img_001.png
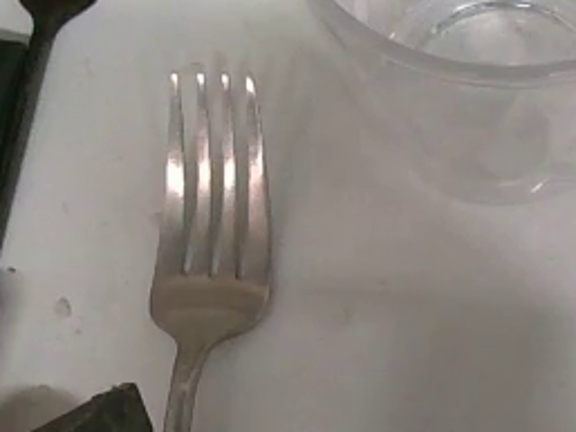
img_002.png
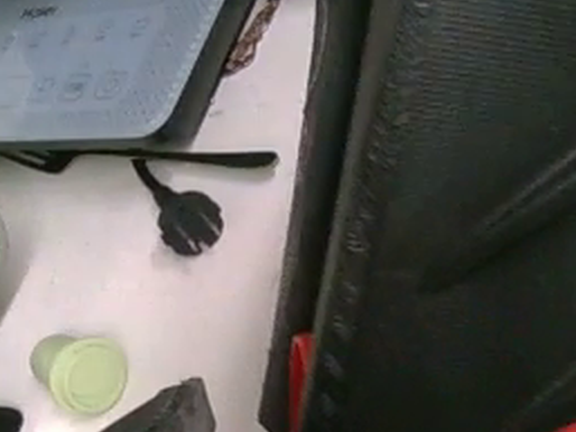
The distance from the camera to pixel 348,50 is 0.118m.
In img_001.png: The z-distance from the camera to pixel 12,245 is 0.210m.
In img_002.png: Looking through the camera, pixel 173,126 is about 0.438m away.
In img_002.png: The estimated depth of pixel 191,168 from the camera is 0.465m.
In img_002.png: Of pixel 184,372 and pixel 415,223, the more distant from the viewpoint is pixel 184,372.
